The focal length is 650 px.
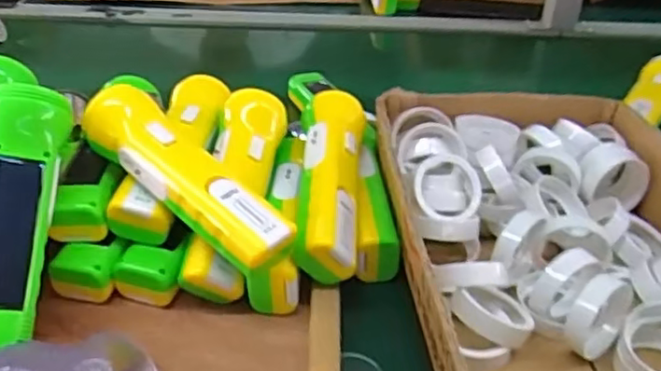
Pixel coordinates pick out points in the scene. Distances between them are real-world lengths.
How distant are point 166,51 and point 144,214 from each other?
61.7cm

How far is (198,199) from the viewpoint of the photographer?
1.330 ft

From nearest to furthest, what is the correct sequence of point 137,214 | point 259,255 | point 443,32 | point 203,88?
point 259,255
point 137,214
point 203,88
point 443,32

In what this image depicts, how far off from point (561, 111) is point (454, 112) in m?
0.097

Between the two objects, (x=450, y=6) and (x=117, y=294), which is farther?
(x=450, y=6)

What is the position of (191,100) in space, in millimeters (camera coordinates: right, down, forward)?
(-110, -68, 517)

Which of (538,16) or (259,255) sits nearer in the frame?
(259,255)

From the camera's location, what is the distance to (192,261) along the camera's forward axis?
42.2cm

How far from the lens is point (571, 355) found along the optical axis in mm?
417

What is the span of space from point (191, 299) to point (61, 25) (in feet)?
2.176

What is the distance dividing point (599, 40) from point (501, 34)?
0.139 metres

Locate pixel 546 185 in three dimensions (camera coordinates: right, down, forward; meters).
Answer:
(0.168, 0.000, 0.507)

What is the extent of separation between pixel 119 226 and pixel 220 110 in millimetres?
129

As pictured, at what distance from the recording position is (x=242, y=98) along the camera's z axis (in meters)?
0.506

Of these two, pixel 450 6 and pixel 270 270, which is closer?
pixel 270 270

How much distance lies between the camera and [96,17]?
94.7 centimetres

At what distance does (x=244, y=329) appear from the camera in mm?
429

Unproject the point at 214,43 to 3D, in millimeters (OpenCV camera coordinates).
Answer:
(-174, -214, 975)

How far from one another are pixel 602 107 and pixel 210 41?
0.599 metres

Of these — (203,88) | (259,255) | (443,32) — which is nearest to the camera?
(259,255)

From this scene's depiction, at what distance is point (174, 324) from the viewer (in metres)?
0.432

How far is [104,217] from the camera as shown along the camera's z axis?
42.7 cm

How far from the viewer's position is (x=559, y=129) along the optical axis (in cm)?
55.2
